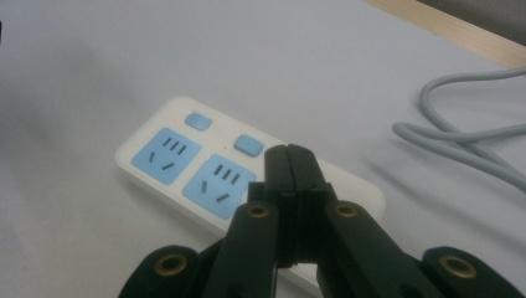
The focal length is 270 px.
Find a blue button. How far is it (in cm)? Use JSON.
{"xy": [247, 144], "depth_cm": 17.9}
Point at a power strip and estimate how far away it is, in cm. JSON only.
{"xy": [190, 157], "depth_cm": 17.5}
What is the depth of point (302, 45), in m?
0.285
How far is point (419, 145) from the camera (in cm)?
17.9
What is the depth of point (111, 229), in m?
0.178
